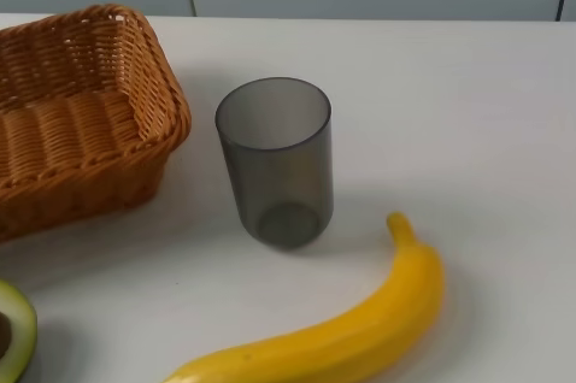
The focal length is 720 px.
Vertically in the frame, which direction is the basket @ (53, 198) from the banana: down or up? up
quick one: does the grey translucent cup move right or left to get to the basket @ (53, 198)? left
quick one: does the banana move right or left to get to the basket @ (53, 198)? left
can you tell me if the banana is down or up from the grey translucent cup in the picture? down
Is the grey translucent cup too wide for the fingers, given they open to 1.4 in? yes
